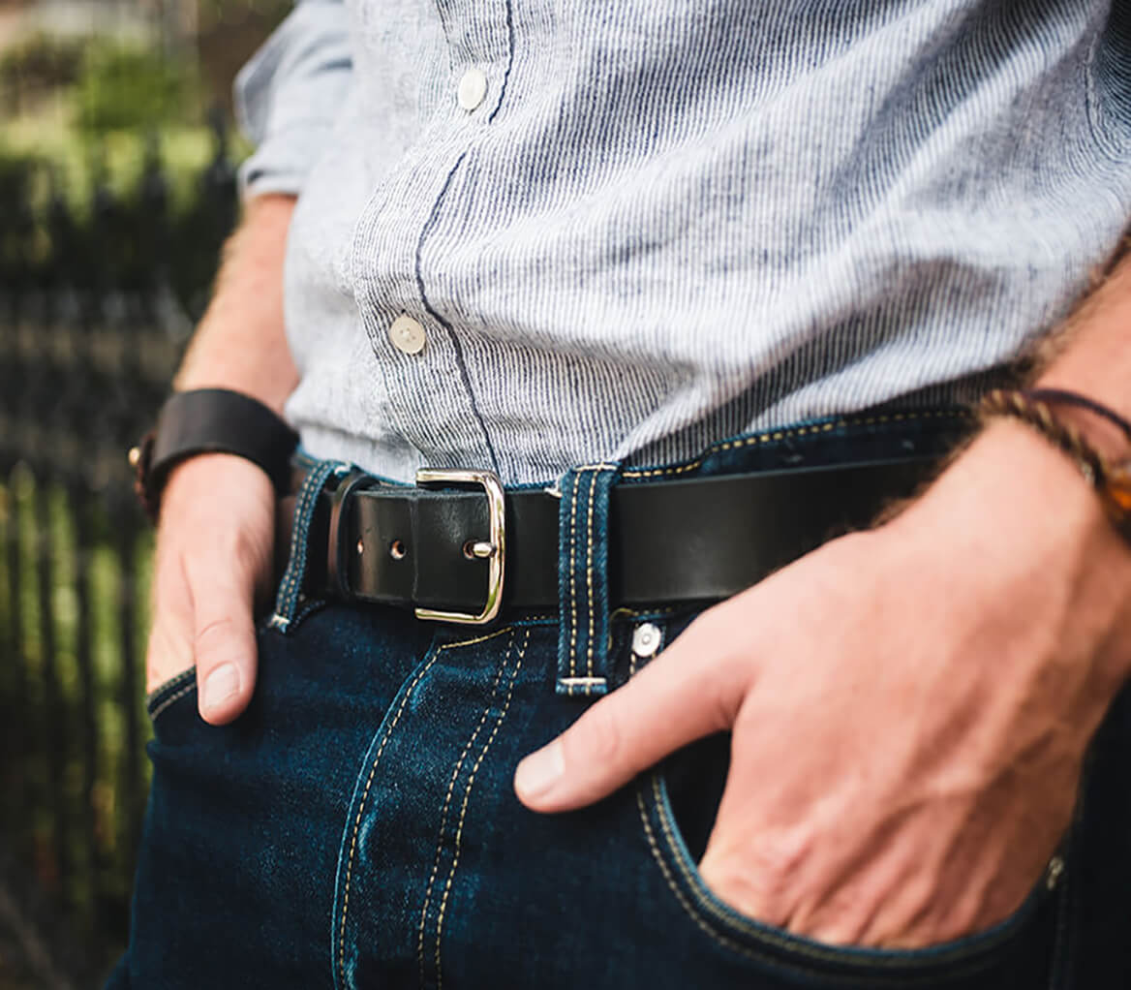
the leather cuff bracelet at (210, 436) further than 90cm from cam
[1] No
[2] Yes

[1] No

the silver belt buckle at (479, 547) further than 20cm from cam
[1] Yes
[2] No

[1] Yes

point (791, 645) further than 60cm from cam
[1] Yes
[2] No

[2] No

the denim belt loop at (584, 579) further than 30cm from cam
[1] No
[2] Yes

[2] Yes

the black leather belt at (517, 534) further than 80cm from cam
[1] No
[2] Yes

[1] No

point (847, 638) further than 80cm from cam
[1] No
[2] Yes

[1] No

